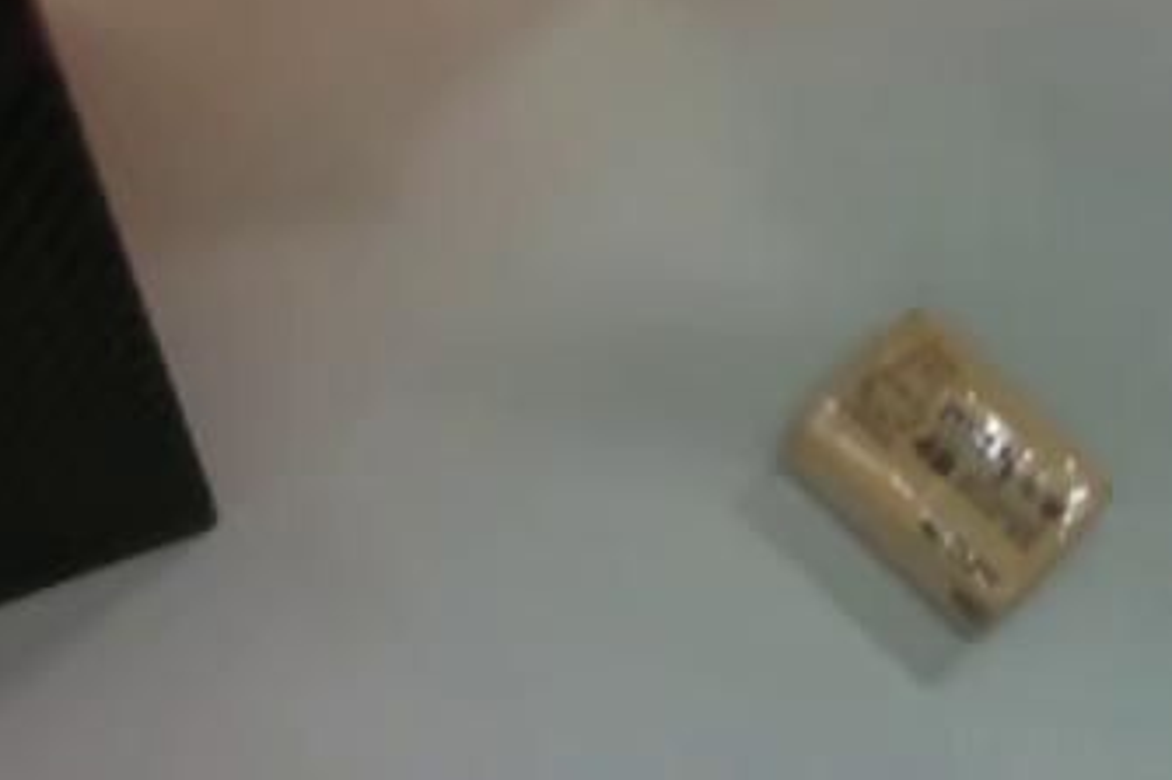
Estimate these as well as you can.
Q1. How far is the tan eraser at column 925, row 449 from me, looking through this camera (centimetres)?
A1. roughly 23.9 cm

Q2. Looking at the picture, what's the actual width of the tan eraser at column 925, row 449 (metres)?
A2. roughly 0.031 m

